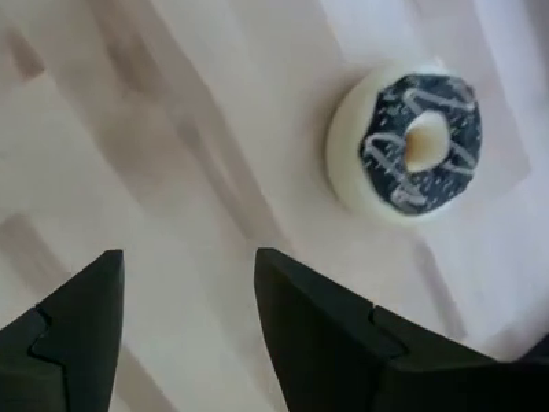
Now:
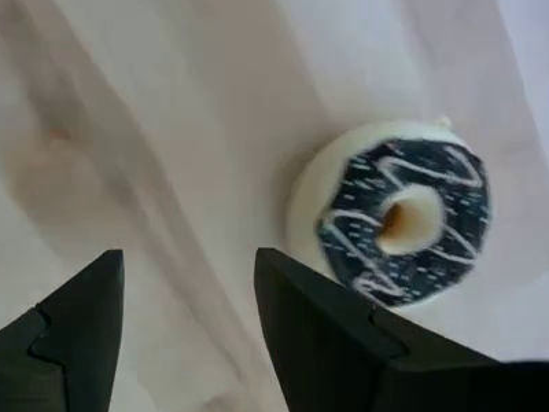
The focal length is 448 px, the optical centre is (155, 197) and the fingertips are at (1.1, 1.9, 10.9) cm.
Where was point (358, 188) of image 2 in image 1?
[387, 116]
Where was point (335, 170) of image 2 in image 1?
[368, 102]
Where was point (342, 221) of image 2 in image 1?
[379, 143]
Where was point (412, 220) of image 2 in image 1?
[426, 141]
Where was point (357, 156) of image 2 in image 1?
[384, 89]
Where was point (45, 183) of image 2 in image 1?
[125, 132]
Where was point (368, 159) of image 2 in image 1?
[393, 91]
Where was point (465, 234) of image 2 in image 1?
[467, 149]
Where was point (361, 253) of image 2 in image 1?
[395, 168]
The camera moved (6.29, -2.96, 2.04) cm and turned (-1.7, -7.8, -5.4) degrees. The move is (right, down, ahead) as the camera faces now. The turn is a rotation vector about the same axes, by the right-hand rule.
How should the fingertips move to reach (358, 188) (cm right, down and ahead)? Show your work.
Match in image 1: (387, 116)
Lens distortion: small
Corrected for the turn = (387, 116) rotated by (1.7, 7.8, 5.4) degrees = (480, 122)
Shift in x = 480 - 358 = 122 px
Pixels from centre = 480 - 155 = 325 px
Depth = (focal length * move right - pixels from centre * move ahead) / shift = (448 * 6.29 - 325 * 2.04) / 122 = (2817.92 - 663) / 122 = 2154.92 / 122 = 17.7 cm
Right of the camera = (x - centre x) * depth / focal length = (358 - 155) * 17.7 / 448 = 8.0 cm
Down from the camera = (y - centre y) * depth / focal length = (188 - 197) * 17.7 / 448 = -0.4 cm
From the fingertips = (right, down, depth) - fingertips = (8.0, -0.4, 17.7) - (1.1, 1.9, 10.9) = (6.9, -2.3, 6.8) cm
Between the fingers? no
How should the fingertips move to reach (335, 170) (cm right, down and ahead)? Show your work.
Match in image 1: (368, 102)
Lens distortion: small
Corrected for the turn = (368, 102) rotated by (1.7, 7.8, 5.4) degrees = (460, 105)
Shift in x = 460 - 335 = 125 px
Pixels from centre = 460 - 155 = 305 px
Depth = (focal length * move right - pixels from centre * move ahead) / shift = (448 * 6.29 - 305 * 2.04) / 125 = (2817.92 - 622.2) / 125 = 2195.72 / 125 = 17.6 cm
Right of the camera = (x - centre x) * depth / focal length = (335 - 155) * 17.6 / 448 = 7.1 cm
Down from the camera = (y - centre y) * depth / focal length = (170 - 197) * 17.6 / 448 = -1.1 cm
From the fingertips = (right, down, depth) - fingertips = (7.1, -1.1, 17.6) - (1.1, 1.9, 10.9) = (6.0, -3.0, 6.7) cm
Between the fingers? no
